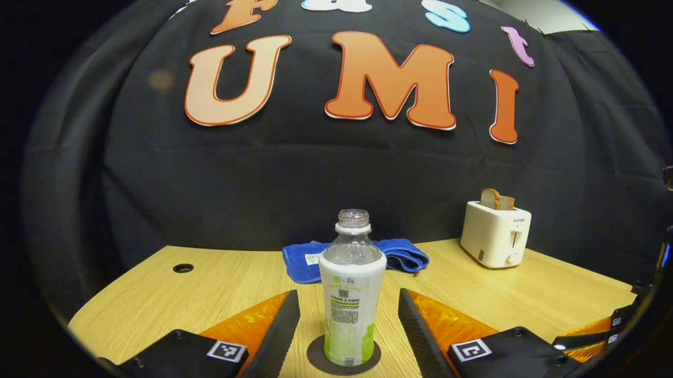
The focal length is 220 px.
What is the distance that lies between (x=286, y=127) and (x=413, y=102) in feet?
1.010

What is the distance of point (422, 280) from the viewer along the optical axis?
0.371 metres

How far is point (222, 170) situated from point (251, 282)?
28.6cm

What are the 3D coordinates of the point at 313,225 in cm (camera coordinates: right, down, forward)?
(-5.6, 9.9, 52.1)

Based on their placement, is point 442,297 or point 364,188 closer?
point 442,297

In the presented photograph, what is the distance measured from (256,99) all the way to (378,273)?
46.6 cm

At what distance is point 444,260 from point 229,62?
30.82 inches

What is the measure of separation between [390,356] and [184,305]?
1.059 feet

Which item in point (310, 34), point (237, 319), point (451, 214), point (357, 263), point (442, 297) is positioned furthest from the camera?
point (451, 214)

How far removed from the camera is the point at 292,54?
42.7cm

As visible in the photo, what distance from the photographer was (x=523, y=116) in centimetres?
48.5

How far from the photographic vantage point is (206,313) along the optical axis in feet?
0.788

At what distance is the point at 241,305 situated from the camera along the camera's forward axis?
0.280m

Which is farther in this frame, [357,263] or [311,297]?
[311,297]

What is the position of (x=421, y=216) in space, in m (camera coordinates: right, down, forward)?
(0.231, 0.083, 0.556)

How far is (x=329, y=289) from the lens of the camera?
0.505ft

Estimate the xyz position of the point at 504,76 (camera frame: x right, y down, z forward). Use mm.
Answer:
(539, -433, 465)

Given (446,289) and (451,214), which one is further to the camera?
(451,214)

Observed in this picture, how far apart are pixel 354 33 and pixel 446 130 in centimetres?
37.4

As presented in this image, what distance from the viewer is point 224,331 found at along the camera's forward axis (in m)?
0.081

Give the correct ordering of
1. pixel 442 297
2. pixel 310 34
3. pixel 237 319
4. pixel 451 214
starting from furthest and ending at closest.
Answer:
pixel 451 214 > pixel 310 34 > pixel 442 297 > pixel 237 319

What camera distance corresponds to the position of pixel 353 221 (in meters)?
0.168

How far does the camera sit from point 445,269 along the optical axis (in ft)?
1.346
